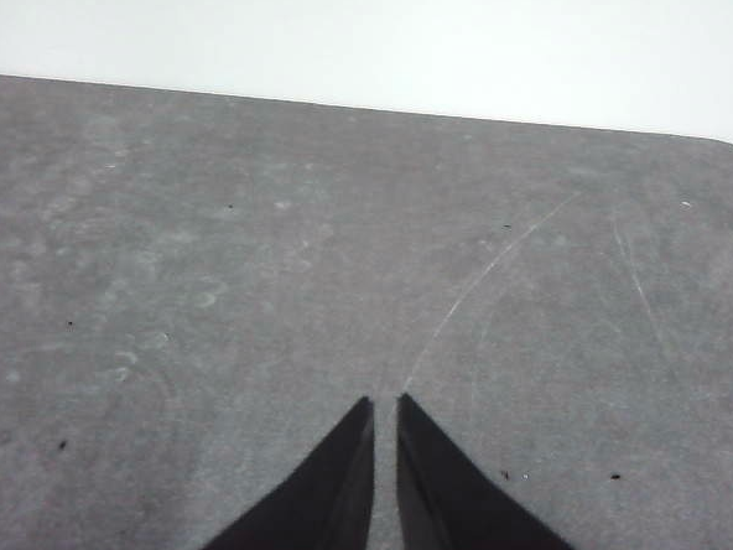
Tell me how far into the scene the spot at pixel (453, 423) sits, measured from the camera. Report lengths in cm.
28.1
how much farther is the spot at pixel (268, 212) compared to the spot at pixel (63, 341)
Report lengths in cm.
14.6
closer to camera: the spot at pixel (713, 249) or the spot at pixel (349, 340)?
spot at pixel (349, 340)
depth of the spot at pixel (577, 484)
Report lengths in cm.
25.6
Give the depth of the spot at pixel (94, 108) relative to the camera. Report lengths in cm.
60.4
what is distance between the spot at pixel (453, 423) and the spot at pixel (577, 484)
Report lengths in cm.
6.3
